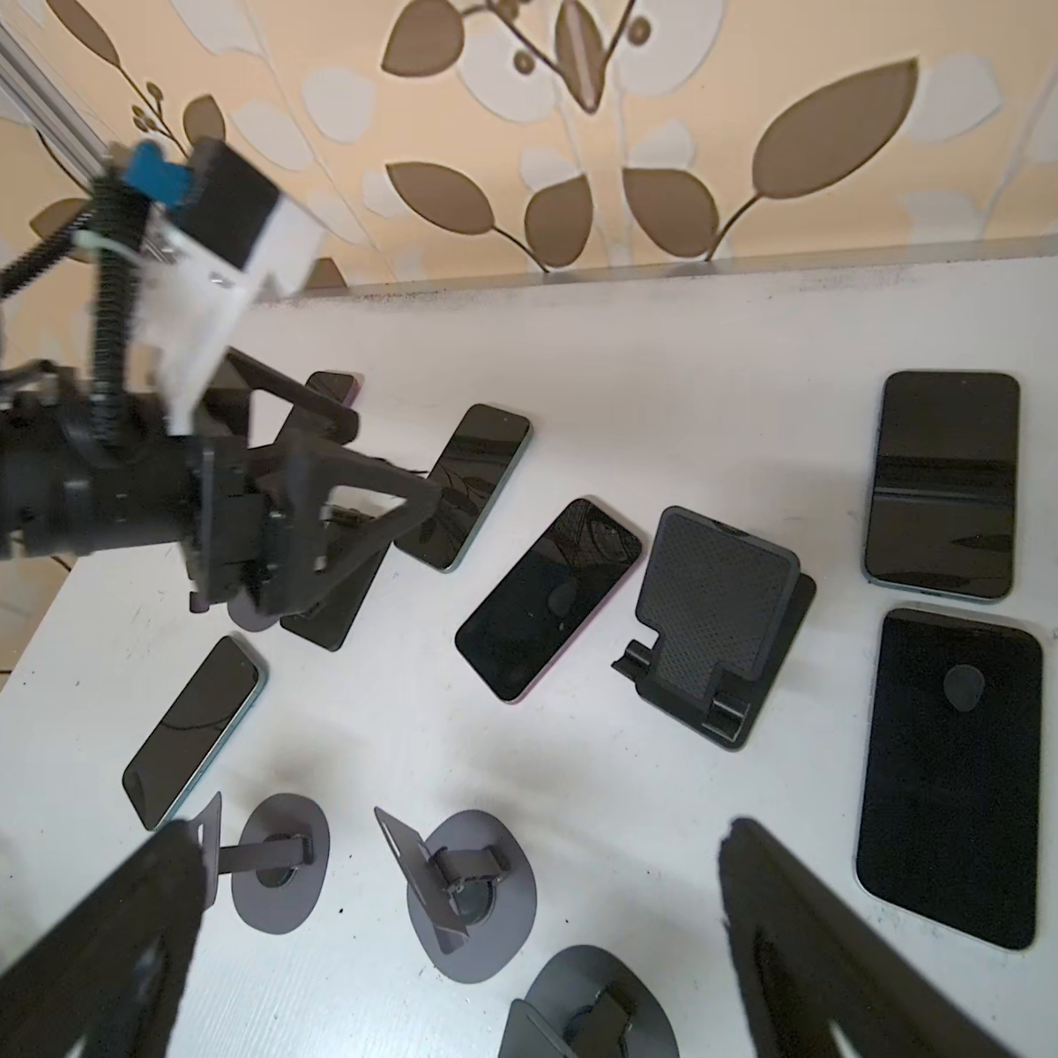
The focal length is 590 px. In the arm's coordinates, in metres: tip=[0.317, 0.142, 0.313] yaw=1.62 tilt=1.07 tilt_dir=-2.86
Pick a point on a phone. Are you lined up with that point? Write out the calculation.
Phone: at (942, 497)
Where the gripper would land if it went straight down: (669, 904)
Error right in the picture ~ 0.197 m
Error up in the picture ~ 0.198 m
Picture right, in the arm's axes = (cos(yaw), sin(yaw)) = (cos(1.62), sin(1.62)) = (-0.049, 0.999)
Picture up, in the arm's axes = (-sin(yaw), cos(yaw)) = (-0.999, -0.049)
Move = error right * picture right + error up * picture up = 0.197 * (-0.049, 0.999) + 0.198 * (-0.999, -0.049) = (-0.207, 0.187) m
Goal = tip + move = (0.317, 0.142) + (-0.207, 0.187) = (0.110, 0.329) m
Length of the move = sqrt((-0.207)**2 + 0.187**2) = 0.279 m
Lined up (within 0.02 m)? 0.279 >= 0.02, so no
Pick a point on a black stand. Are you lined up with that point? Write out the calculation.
Black stand: at (725, 592)
Where the gripper would land if it went straight down: (669, 904)
Error right in the picture ~ 0.059 m
Error up in the picture ~ 0.122 m
Picture right, in the arm's axes = (cos(yaw), sin(yaw)) = (cos(1.62), sin(1.62)) = (-0.049, 0.999)
Picture up, in the arm's axes = (-sin(yaw), cos(yaw)) = (-0.999, -0.049)
Move = error right * picture right + error up * picture up = 0.059 * (-0.049, 0.999) + 0.122 * (-0.999, -0.049) = (-0.125, 0.053) m
Goal = tip + move = (0.317, 0.142) + (-0.125, 0.053) = (0.192, 0.195) m
Length of the move = sqrt((-0.125)**2 + 0.053**2) = 0.136 m
Lined up (within 0.02 m)? 0.136 >= 0.02, so no
